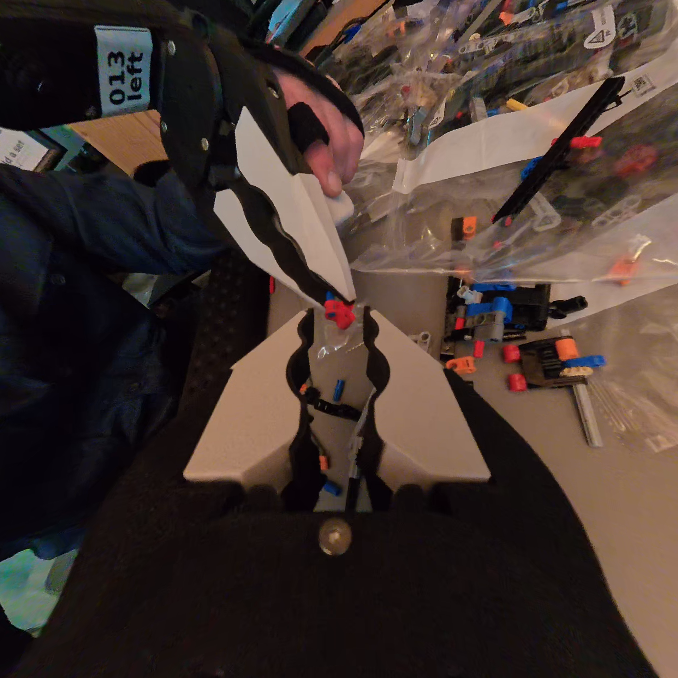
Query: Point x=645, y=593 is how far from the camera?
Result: 4.1 in
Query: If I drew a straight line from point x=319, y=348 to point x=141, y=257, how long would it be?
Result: 12.9 in
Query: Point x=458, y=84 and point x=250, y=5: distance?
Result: 192.9 in
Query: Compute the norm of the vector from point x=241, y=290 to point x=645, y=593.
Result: 13.1 in
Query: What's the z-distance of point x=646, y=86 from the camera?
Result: 6.0 in
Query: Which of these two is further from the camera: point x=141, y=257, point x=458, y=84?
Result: point x=141, y=257
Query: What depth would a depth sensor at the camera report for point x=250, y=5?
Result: 130.1 in
